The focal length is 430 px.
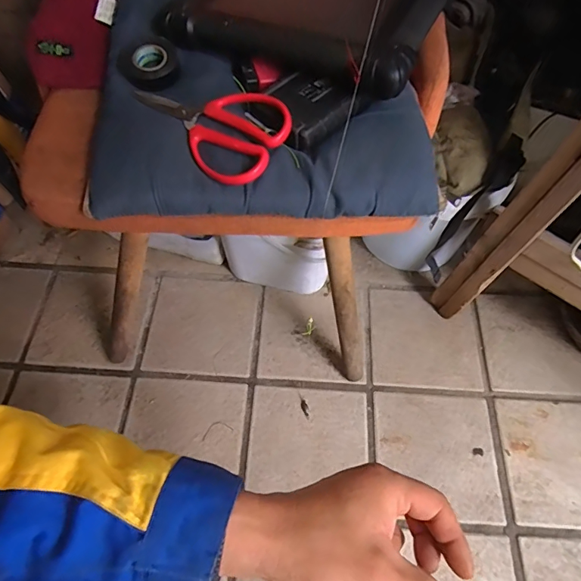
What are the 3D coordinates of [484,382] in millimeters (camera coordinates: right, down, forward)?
(352, 167, 787)

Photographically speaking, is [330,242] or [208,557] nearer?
[208,557]

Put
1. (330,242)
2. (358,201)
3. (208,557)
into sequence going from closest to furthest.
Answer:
1. (208,557)
2. (358,201)
3. (330,242)

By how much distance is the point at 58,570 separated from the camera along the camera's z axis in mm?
246

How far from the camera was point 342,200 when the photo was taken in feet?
1.427

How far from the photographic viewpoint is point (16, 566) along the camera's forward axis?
0.804 ft

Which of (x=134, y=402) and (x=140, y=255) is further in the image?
(x=134, y=402)

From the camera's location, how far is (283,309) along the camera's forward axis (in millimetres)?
852

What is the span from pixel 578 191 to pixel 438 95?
21.8 centimetres

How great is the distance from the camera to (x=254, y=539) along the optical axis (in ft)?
0.855

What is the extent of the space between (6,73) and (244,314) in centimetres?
76.5

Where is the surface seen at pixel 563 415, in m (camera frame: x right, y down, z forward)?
(0.478, 0.219, 0.759)

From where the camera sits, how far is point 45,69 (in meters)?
0.521

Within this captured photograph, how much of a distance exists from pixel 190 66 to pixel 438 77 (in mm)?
294

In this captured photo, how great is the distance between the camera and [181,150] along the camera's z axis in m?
0.441

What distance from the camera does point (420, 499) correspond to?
300mm

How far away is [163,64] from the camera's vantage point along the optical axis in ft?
1.601

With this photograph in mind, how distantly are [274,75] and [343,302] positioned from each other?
0.323 metres

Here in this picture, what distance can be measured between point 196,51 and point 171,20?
4.3cm

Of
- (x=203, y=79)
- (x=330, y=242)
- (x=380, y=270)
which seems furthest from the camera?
(x=380, y=270)

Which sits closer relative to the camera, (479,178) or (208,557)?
(208,557)

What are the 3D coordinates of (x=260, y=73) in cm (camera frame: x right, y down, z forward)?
(-3.4, -24.6, 49.2)

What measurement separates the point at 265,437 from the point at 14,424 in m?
0.496
